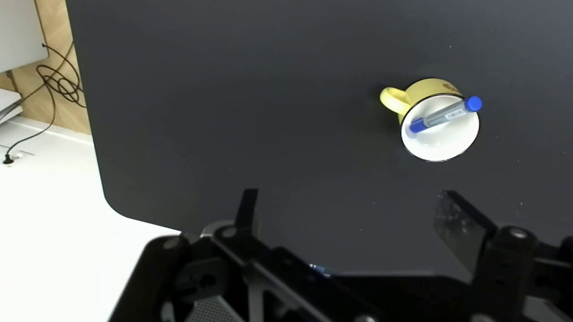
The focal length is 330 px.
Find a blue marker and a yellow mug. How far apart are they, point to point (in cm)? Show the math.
Blue marker: pixel (466, 106), depth ≈ 37.6 cm
Yellow mug: pixel (399, 99), depth ≈ 46.1 cm
Difference in the image plane ≈ 5.4 cm
Depth difference = 46.1 - 37.6 = 8.5 cm
Straight-line distance = √(difference in the image plane² + depth difference²) = √(5.4² + 8.5²) = 10.1 cm
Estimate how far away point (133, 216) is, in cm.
74.4
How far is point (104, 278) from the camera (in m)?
1.114
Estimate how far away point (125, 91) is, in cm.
57.9
